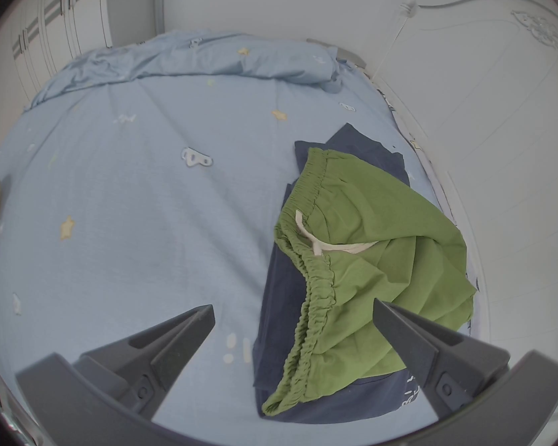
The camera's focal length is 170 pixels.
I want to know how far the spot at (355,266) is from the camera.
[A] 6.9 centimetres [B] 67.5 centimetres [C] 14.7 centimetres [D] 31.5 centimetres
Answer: [C]
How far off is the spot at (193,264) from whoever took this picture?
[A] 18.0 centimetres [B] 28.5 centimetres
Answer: [A]
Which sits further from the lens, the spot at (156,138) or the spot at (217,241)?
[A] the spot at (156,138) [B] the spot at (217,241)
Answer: [A]
